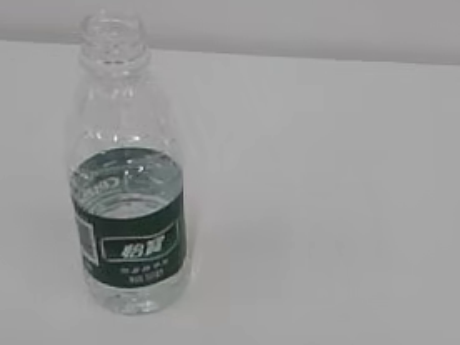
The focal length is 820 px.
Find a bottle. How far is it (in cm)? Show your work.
Location: (122, 145)
Edge pixels: (69, 167), (180, 158)
Size in pixels = sqrt((180 - 69)^2 + (167 - 158)^2) = 111 px
Actual size ≈ 5.6 cm
Distance = focal length * actual size / size in pixels = 820 * 5.6 / 111 = 41.4 cm
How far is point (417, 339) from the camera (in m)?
0.473
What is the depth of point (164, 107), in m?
0.423
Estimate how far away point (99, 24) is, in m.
0.383
